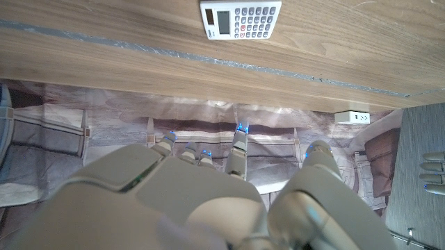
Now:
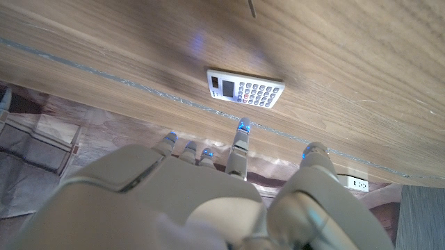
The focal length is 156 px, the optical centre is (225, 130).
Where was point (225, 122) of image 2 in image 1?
[225, 73]
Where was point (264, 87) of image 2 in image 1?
[260, 9]
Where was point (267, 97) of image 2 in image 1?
[264, 23]
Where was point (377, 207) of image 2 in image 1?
[379, 136]
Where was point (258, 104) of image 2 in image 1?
[256, 36]
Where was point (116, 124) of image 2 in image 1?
[118, 101]
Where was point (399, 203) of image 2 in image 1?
[399, 128]
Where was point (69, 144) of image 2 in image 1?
[79, 128]
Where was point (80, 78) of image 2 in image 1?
[71, 51]
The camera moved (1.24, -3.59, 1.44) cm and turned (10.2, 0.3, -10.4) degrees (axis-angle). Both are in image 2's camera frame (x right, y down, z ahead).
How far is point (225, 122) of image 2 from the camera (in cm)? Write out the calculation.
Match in image 1: (225, 73)
Lens distortion: small, but non-square pixels can throw off triangulation
Depth ≈ 33.4 cm
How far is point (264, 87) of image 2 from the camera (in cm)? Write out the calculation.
Match in image 1: (260, 9)
Lens distortion: small, but non-square pixels can throw off triangulation
Depth ≈ 17.0 cm
